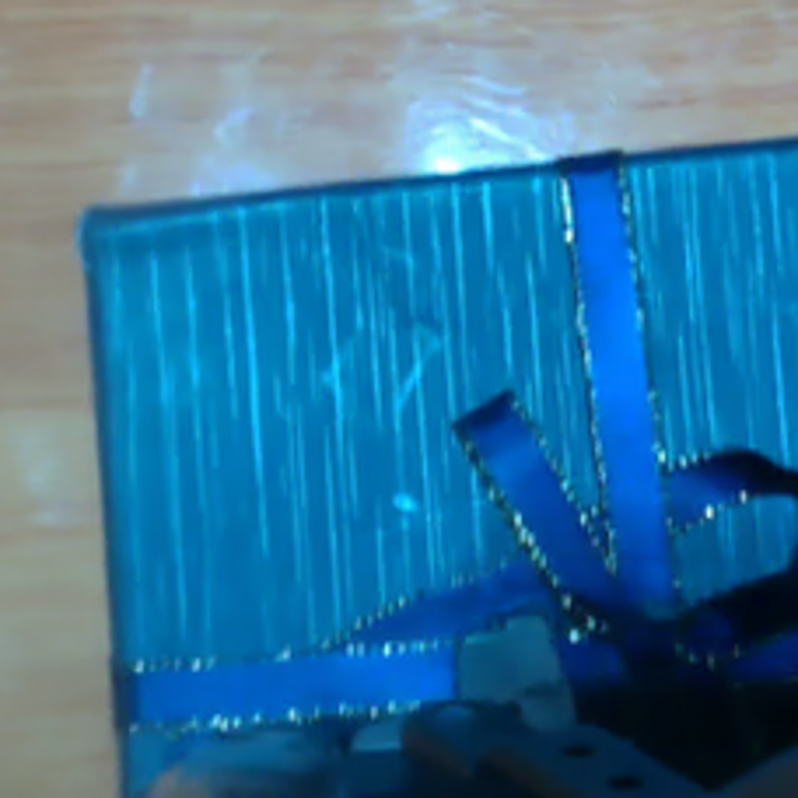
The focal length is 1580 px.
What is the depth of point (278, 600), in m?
0.230
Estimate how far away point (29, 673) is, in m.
0.309
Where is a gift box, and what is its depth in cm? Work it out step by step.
Position in the image: (677, 397)
Edge pixels: (570, 161), (630, 672)
Size in the image = sqrt((630 - 570)^2 + (672 - 161)^2) = 515 px
True size: about 7.4 cm
Distance = focal length * true size / size in the image = 1580 * 7.4 / 515 = 22.7 cm
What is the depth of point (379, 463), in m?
0.230
